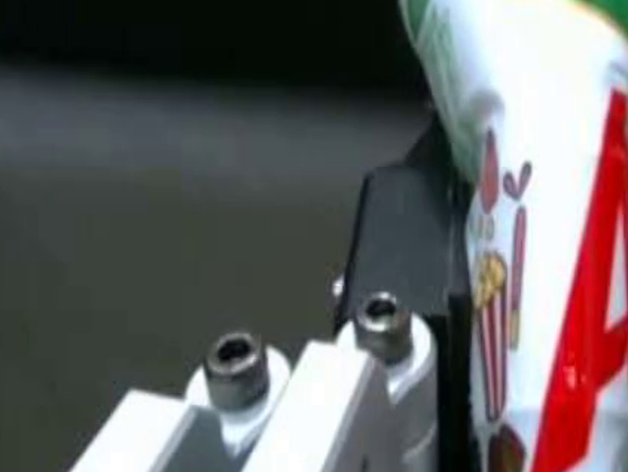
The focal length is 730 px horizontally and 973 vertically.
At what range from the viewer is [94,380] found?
354mm

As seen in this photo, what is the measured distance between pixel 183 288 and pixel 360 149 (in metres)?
0.090

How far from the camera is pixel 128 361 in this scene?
0.350m

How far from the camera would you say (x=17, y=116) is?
0.992 ft

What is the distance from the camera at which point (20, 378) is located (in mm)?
351

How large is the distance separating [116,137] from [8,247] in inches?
2.26

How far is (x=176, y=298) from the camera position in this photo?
1.112 ft

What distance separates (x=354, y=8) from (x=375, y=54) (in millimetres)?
18

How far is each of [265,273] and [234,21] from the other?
0.278ft

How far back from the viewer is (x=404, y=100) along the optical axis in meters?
0.330

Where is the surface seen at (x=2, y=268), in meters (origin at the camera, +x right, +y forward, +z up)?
(-0.124, 0.328, -0.009)

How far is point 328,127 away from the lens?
0.317 meters

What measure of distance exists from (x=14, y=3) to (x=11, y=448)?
152 mm

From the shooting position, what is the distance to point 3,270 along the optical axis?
32.9 centimetres

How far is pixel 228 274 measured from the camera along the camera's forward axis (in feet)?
1.105

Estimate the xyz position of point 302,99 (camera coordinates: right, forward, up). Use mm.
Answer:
(-4, 322, 45)

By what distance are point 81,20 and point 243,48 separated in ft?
0.211

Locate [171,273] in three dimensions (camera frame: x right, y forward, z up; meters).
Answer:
(-0.060, 0.334, -0.012)
